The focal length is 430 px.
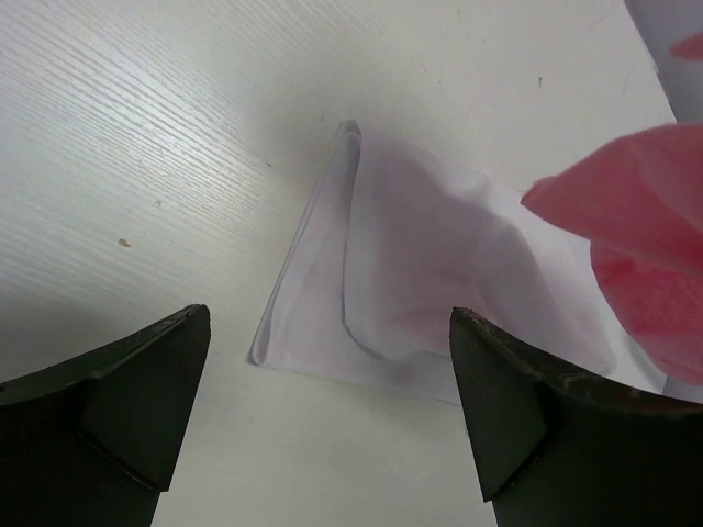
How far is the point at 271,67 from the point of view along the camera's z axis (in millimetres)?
276

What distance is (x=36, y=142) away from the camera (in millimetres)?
215

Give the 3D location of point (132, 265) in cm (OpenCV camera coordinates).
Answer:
(-12.2, -0.1, 24.8)

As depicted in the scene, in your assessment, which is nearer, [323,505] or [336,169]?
[336,169]

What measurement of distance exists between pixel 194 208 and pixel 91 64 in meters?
0.090

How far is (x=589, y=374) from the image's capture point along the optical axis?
0.087 meters

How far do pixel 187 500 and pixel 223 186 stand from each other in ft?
0.688

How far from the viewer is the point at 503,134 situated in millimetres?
408

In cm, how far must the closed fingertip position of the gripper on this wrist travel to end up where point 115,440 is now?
7.5

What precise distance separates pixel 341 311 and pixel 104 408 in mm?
251

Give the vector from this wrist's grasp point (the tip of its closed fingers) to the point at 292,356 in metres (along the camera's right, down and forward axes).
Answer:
(-0.032, 0.048, 0.166)

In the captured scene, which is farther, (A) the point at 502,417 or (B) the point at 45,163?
(B) the point at 45,163

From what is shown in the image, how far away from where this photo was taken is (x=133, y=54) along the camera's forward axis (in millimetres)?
233

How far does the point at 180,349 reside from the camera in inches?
4.93

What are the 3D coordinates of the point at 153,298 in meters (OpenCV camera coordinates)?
(-0.114, 0.018, 0.257)

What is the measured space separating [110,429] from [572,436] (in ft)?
0.287

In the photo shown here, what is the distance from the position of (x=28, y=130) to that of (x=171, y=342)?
17.0 cm

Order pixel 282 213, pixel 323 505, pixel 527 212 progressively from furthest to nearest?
pixel 527 212
pixel 323 505
pixel 282 213

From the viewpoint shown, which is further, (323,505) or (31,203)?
(323,505)

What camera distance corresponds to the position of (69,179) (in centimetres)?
22.5

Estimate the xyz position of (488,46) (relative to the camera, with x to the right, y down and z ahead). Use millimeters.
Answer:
(129, -197, 380)

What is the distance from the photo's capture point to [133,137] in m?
0.239

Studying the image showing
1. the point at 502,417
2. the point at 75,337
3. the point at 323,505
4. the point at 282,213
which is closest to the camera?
the point at 502,417

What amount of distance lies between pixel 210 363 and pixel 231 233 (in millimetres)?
87

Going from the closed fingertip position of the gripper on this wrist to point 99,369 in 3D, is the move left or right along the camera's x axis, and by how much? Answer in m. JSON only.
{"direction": "left", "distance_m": 0.045}

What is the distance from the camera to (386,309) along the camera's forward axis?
14.05 inches

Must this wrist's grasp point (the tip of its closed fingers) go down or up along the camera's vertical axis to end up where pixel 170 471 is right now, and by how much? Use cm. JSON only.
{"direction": "down", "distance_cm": 4.1}
